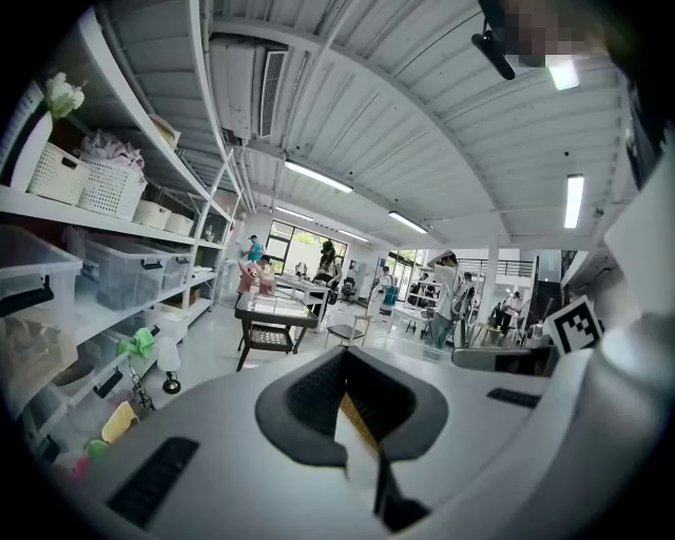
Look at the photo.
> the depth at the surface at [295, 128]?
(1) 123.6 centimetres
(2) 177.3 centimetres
(2)
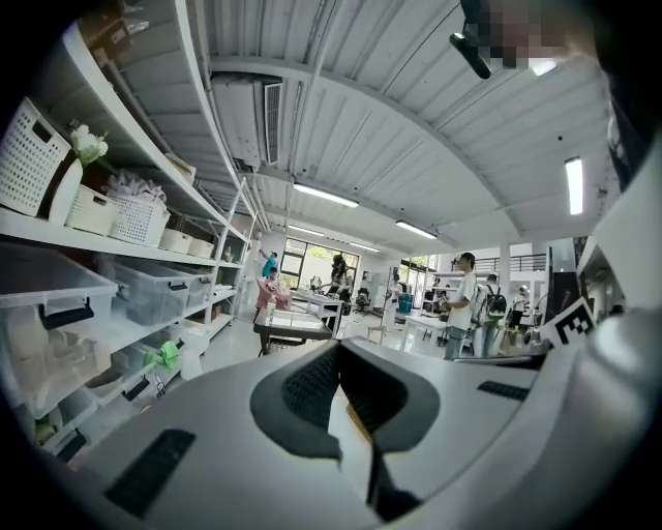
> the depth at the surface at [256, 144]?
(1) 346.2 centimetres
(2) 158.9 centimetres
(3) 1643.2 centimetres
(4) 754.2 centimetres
(2)
